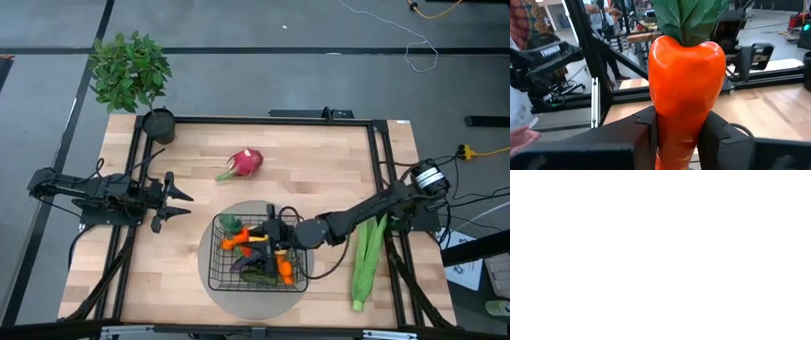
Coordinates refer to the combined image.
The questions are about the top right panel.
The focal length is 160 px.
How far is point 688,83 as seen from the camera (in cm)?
6.6

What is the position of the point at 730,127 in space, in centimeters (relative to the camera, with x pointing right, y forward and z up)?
(3.0, 6.8, -1.8)

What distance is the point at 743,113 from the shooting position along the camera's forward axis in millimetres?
417

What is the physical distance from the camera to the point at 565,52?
69.0 centimetres

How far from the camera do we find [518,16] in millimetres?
2120

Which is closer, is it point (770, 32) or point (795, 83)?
point (795, 83)

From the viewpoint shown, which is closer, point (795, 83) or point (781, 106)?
point (781, 106)

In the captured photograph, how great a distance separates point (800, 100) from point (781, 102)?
4.7cm

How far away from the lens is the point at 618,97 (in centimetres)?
55.5

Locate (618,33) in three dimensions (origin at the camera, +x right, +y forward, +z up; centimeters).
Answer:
(-47.1, 178.4, 57.7)

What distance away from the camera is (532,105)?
0.560 m

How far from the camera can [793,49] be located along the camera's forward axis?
2781 mm

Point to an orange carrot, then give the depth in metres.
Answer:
[685, 85], 0.067 metres

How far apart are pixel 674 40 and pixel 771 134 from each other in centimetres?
38.6

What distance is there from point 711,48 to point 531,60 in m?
0.635

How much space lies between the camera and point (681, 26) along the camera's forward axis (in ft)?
0.216

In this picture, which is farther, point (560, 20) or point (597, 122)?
point (560, 20)
